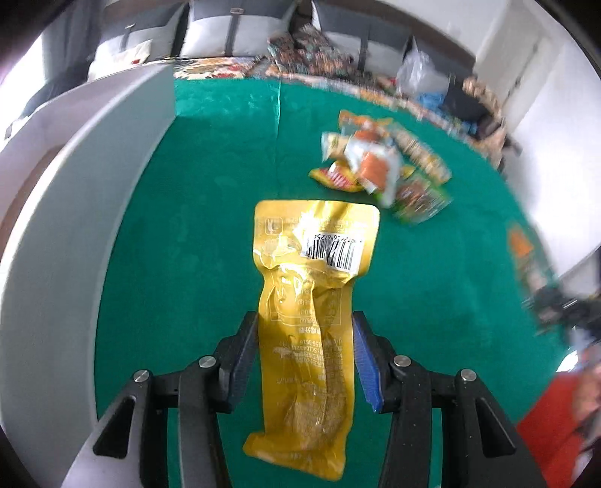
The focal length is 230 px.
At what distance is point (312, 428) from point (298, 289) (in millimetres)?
71

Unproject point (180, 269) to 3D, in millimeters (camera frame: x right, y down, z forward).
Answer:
(-93, 8, 159)

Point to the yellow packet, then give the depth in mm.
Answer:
(312, 300), 105 mm

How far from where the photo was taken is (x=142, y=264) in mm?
153

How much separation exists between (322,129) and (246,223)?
220 millimetres

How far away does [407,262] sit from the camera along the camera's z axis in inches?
8.28

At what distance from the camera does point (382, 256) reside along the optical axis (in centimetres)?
20.7

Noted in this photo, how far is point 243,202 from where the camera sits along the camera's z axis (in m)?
0.205

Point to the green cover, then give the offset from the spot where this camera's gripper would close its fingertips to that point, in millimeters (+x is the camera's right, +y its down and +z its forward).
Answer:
(210, 225), offset (-77, -63, 54)

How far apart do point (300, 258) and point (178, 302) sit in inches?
3.86

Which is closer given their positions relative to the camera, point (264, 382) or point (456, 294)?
point (264, 382)

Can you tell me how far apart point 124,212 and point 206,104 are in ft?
0.824

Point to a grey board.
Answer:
[75,188]

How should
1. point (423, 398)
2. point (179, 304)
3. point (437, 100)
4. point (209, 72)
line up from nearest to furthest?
point (423, 398), point (179, 304), point (209, 72), point (437, 100)

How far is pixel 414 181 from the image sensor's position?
250mm

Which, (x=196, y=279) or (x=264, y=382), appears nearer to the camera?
(x=264, y=382)

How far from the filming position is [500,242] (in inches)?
11.36

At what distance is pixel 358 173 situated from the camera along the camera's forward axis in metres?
0.232

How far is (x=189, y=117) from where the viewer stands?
0.271 metres

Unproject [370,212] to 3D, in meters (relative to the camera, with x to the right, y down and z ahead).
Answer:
(0.034, -0.024, 0.112)
